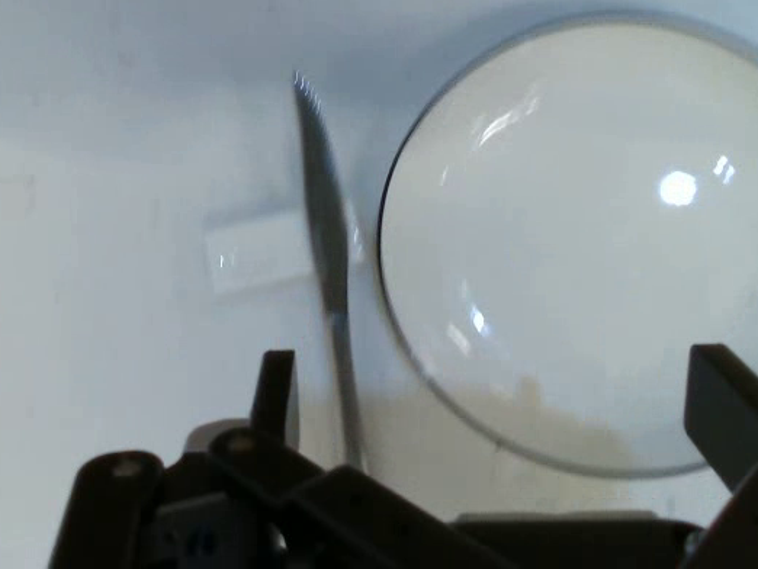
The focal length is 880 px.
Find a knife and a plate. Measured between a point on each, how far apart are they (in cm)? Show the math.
Knife: at (321, 183), depth: about 41.1 cm
Plate: at (585, 221), depth: about 37.9 cm
Difference across the image: about 11.5 cm
Depth difference = 41.1 - 37.9 = 3.2 cm
Distance = sqrt(difference across the image^2 + depth difference^2) = sqrt(11.5^2 + 3.2^2) = 11.9 cm
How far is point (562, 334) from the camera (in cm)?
37.9
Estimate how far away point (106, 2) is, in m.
0.446
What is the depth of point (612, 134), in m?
0.377
